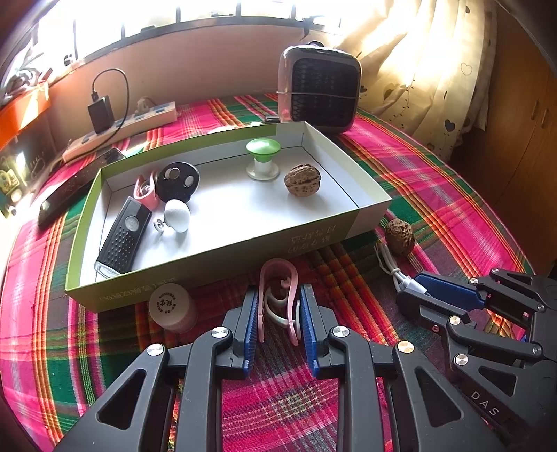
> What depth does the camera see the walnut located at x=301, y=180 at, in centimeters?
17.2 centimeters
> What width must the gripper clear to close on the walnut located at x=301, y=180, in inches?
1.2 inches
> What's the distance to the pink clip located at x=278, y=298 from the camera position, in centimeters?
11.8 centimeters
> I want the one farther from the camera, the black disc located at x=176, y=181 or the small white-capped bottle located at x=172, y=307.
the black disc
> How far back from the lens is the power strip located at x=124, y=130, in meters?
0.273 meters
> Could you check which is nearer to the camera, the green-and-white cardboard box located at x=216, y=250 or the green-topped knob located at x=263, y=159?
the green-and-white cardboard box
